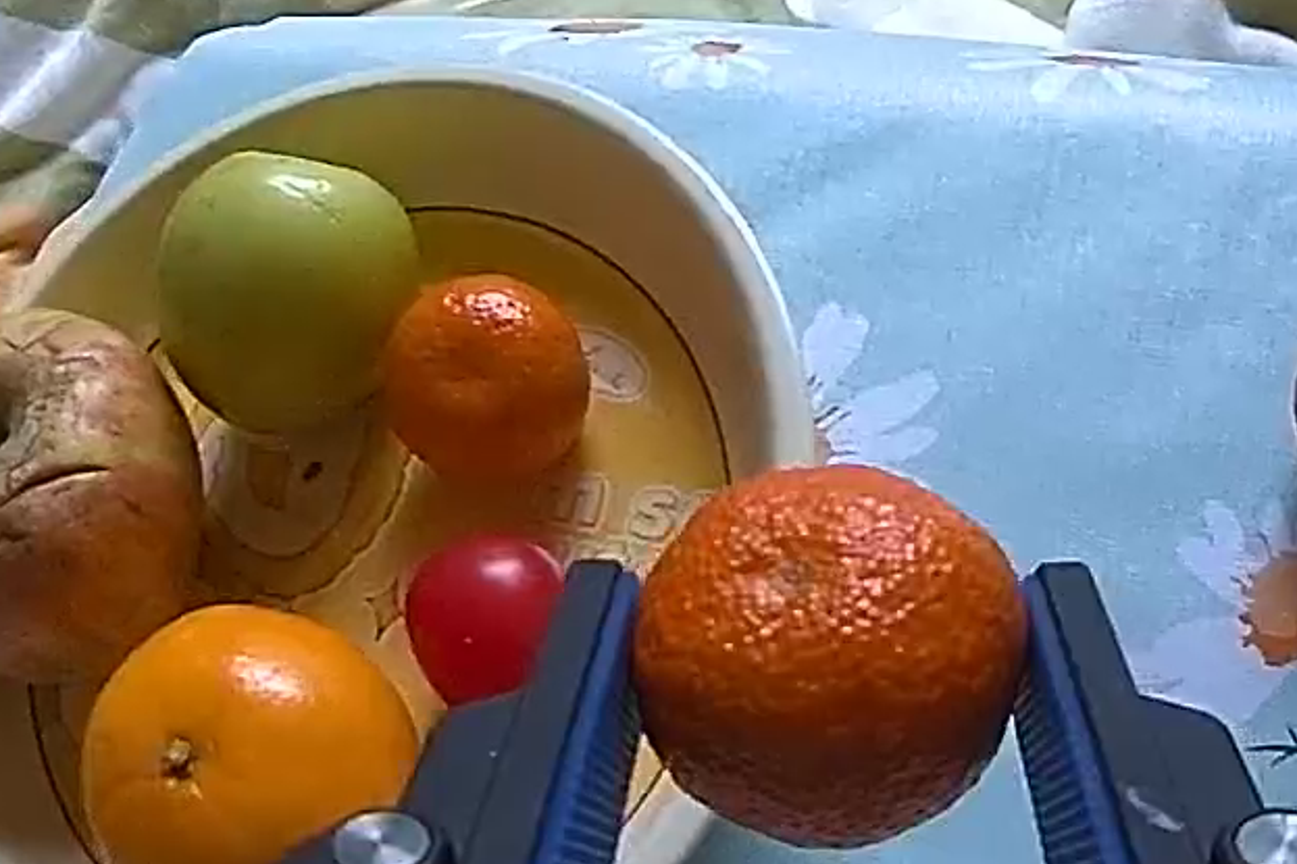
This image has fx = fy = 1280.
If columns are counted from the image's left edge, is the orange fruit near x=831, y=623's column number minus the green apple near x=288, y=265's positive or negative?
A: negative
B: positive
Answer:
B
Suppose a haze effect is added that grows stronger toward the top of the picture; which of the green apple or the orange fruit near x=831, y=623 looks hazier?
A: the orange fruit
B: the green apple
Answer:
B
Someone sharing the camera's viewpoint is told to glance toward the green apple. With 12 o'clock straight ahead, should they glance nearer 3 o'clock or 9 o'clock?
A: 3 o'clock
B: 9 o'clock
Answer:
B
